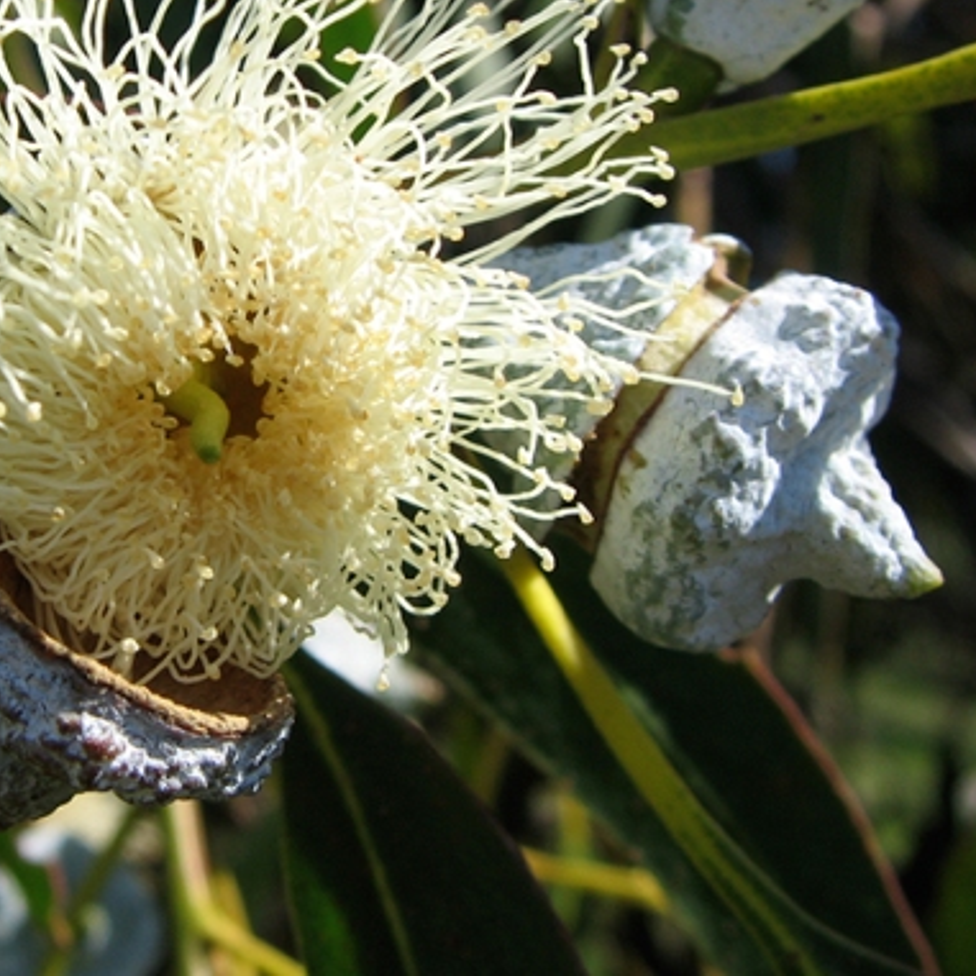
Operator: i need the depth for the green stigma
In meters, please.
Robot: I'd estimate 0.134 m.
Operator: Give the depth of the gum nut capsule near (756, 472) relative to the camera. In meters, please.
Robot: 0.133 m, roughly.
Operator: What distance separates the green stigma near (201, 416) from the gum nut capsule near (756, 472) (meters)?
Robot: 0.029 m
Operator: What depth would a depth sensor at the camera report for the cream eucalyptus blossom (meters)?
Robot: Somewhere near 0.137 m.
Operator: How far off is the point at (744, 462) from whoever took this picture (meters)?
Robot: The depth is 0.132 m.
